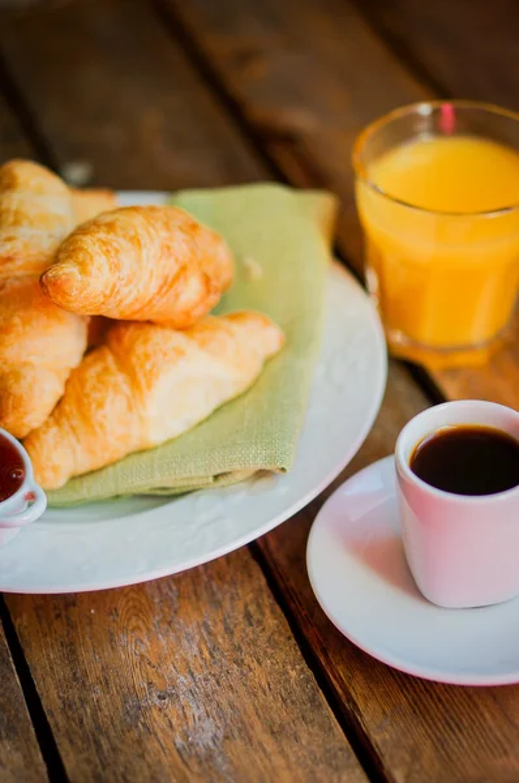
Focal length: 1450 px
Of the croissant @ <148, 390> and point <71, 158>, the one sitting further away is point <71, 158>.
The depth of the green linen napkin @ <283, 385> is 624 mm.
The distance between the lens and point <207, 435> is 609 mm.
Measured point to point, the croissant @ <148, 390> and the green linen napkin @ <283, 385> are 62 mm apart.
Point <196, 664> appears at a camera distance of 553 mm.
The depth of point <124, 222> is 607 mm.
